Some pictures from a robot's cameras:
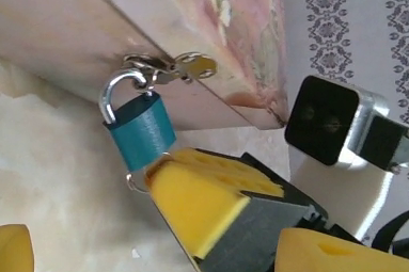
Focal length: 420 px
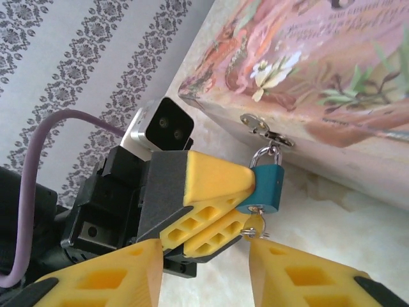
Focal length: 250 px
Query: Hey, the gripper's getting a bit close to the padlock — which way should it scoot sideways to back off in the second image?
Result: left
